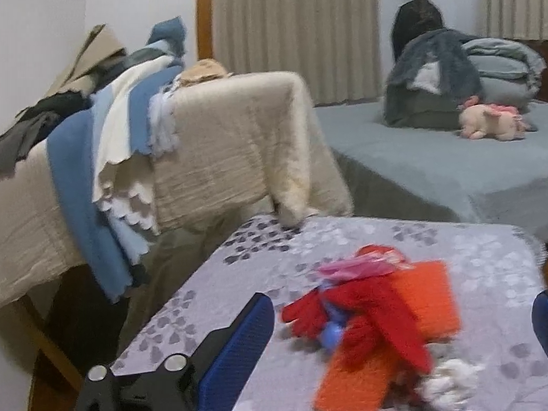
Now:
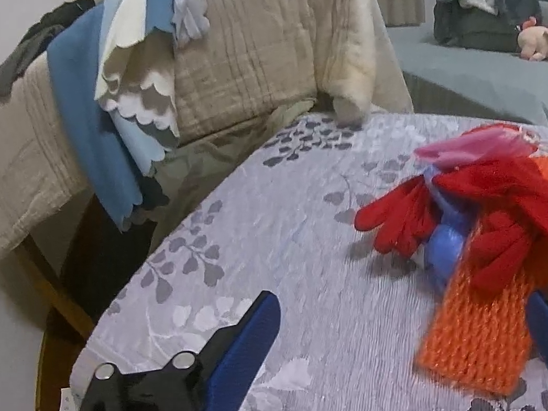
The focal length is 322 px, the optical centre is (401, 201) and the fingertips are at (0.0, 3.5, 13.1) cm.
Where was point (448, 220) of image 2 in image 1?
[334, 319]
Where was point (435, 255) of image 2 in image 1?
[326, 340]
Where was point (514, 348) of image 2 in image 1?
[371, 400]
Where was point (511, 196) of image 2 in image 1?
[365, 307]
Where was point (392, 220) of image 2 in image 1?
[302, 317]
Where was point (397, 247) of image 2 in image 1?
[307, 334]
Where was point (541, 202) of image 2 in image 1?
[383, 312]
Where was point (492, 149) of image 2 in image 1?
[364, 270]
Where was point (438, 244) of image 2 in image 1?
[328, 333]
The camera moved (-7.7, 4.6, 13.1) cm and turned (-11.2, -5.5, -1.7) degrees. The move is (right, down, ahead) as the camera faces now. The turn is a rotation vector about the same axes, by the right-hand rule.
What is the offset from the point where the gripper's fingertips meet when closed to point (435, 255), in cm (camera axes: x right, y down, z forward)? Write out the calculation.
Same point in image 1: (326, 340)
Lens distortion: too large to triangulate
Depth by eye ≈ 22.3 cm
Right of the camera = (x − centre x) × depth ÷ focal length = (435 − 401) × 22.3 ÷ 322 = 2.4 cm
Down from the camera = (y − centre y) × depth ÷ focal length = (255 − 201) × 22.3 ÷ 322 = 3.7 cm
From the fingertips = (right, down, depth) − fingertips = (2.4, 3.7, 22.3) − (0.0, 3.5, 13.1) = (2.4, 0.2, 9.2) cm
Is that point where the fingertips would close? no
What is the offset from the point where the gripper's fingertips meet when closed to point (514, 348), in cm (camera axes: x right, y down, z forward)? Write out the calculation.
Same point in image 1: (371, 400)
Lens distortion: too large to triangulate
Depth by eye ≈ 17.3 cm
Right of the camera ≈ 6.9 cm
Down from the camera ≈ 8.9 cm
From the fingertips = (right, down, depth) − fingertips = (6.9, 8.9, 17.3) − (0.0, 3.5, 13.1) = (6.9, 5.4, 4.2) cm
Is that point where the fingertips would close? no
